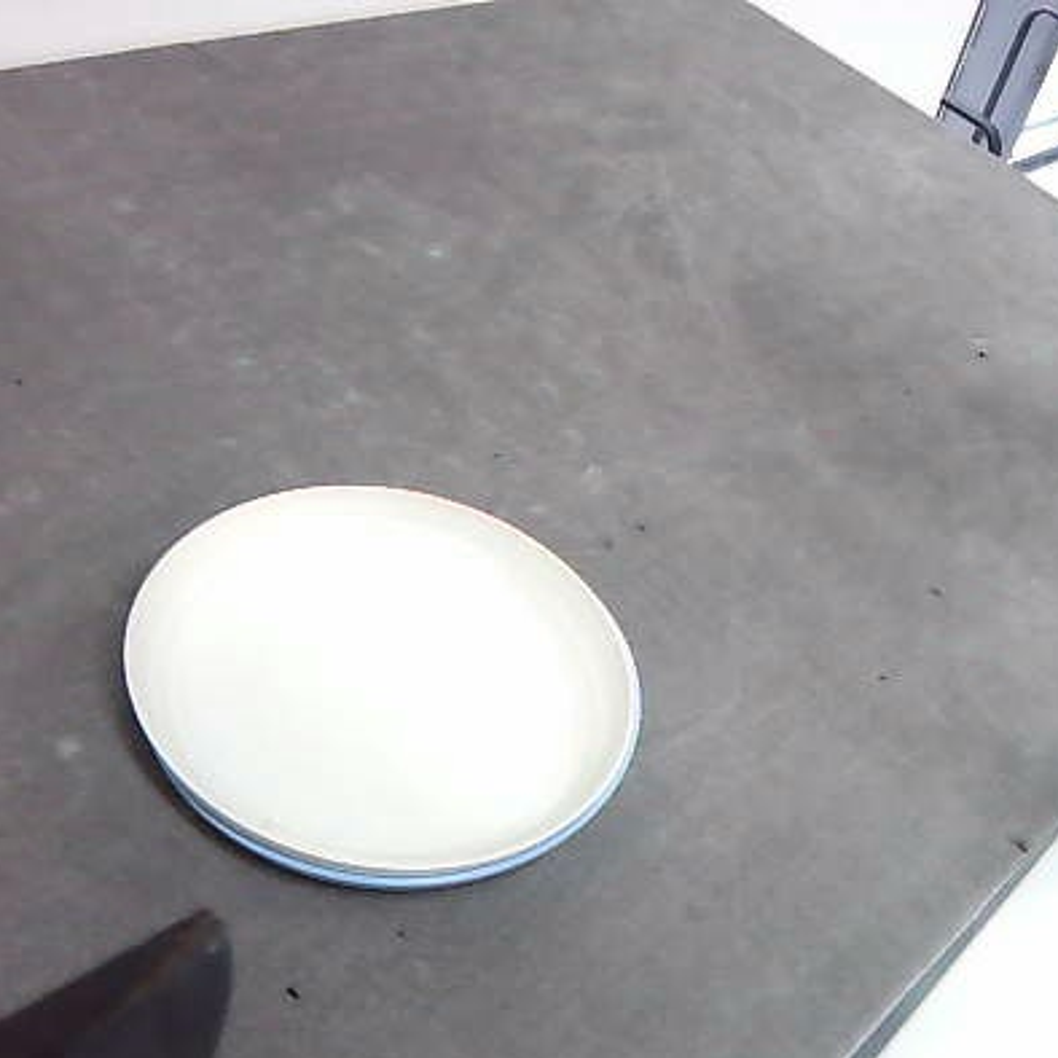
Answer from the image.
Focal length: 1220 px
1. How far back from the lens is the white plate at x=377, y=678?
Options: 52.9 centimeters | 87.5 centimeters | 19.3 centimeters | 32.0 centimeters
52.9 centimeters
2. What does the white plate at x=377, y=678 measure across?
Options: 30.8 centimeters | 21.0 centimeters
21.0 centimeters
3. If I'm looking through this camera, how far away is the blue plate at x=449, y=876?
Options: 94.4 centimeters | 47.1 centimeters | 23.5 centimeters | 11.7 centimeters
47.1 centimeters
